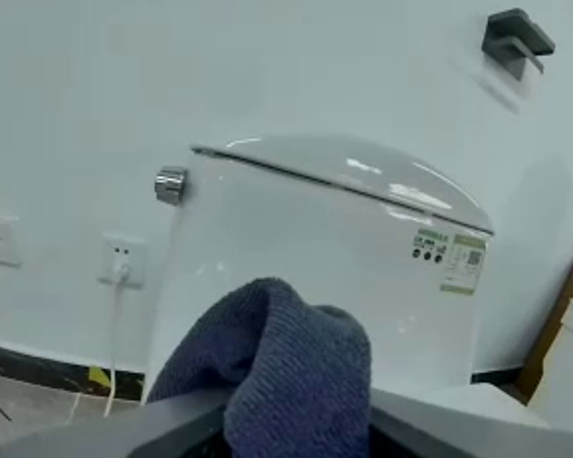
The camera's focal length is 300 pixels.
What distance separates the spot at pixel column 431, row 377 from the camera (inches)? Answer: approximately 13 in
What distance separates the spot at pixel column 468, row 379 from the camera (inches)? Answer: approximately 13 in
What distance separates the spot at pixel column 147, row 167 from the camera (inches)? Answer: approximately 19 in
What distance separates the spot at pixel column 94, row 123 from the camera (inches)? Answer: approximately 17 in
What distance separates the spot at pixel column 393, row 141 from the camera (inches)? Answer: approximately 23 in
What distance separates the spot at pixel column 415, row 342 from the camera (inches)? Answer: approximately 13 in
